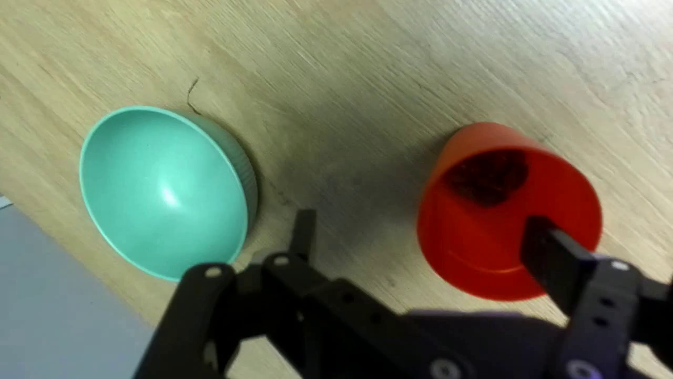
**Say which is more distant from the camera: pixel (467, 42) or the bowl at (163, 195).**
The bowl at (163, 195)

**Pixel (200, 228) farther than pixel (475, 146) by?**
Approximately 17.2 cm

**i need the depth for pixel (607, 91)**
Approximately 26.3 cm

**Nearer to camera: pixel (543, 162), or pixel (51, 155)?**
Pixel (543, 162)

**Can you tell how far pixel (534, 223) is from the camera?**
Approximately 15.1 cm

